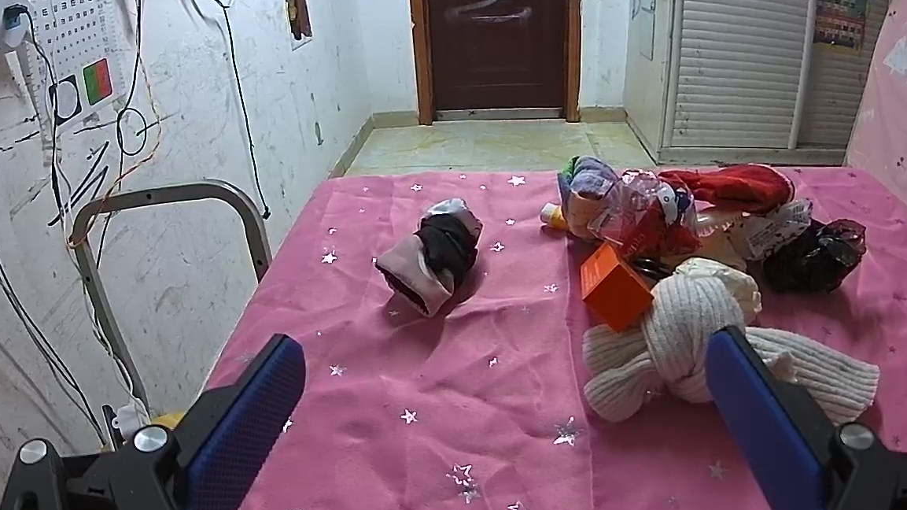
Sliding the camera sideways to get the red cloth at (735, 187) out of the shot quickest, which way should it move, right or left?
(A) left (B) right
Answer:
A
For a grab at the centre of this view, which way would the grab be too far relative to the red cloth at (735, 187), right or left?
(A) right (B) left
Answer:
B
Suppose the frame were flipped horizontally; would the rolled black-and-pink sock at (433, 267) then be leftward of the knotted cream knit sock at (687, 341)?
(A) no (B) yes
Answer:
A
